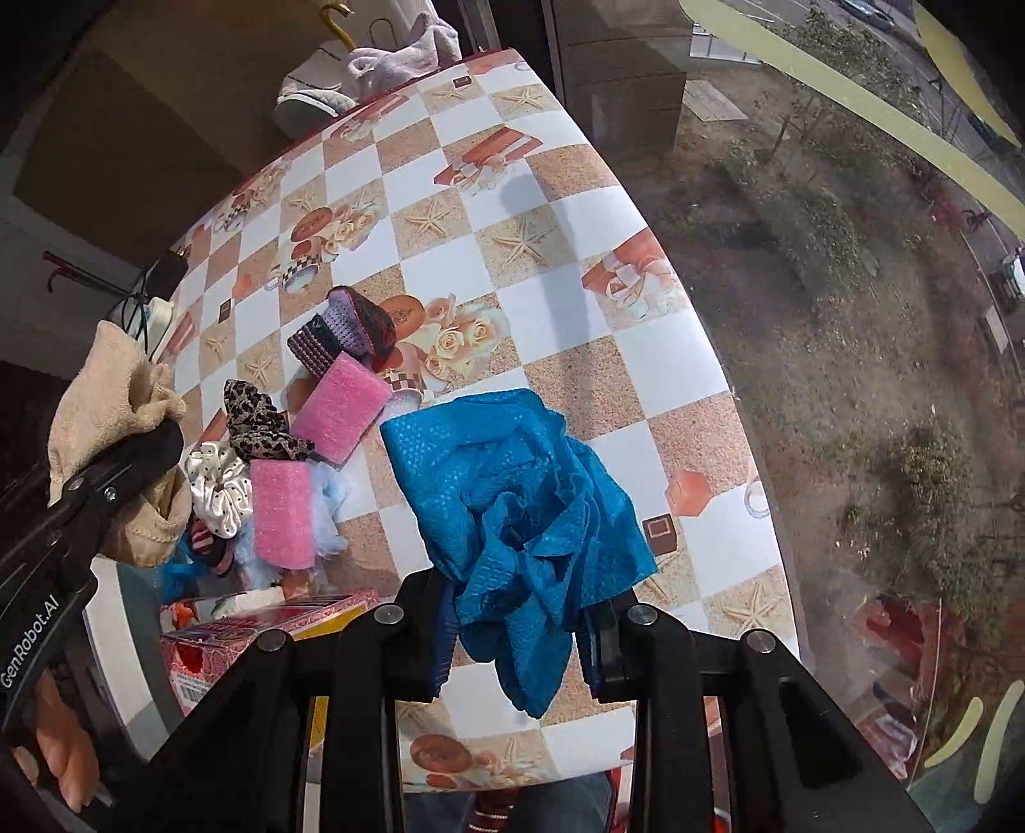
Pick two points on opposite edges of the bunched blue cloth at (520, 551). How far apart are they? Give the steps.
Real span ≈ 4.8 cm
Edge pixels: (441, 572), (638, 522)
Span in the image = √((638 − 441)² + (572 − 522)²) = 203 px
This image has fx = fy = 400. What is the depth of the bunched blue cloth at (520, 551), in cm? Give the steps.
Distance = focal length × real span / span in the image = 400 × 4.8 / 203 = 9.5 cm
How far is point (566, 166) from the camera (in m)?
0.28
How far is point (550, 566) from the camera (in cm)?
8.6
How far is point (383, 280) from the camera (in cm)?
30.1
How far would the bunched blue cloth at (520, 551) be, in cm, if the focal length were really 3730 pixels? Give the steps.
Distance = focal length × real span / span in the image = 3730 × 4.8 / 203 = 88.2 cm
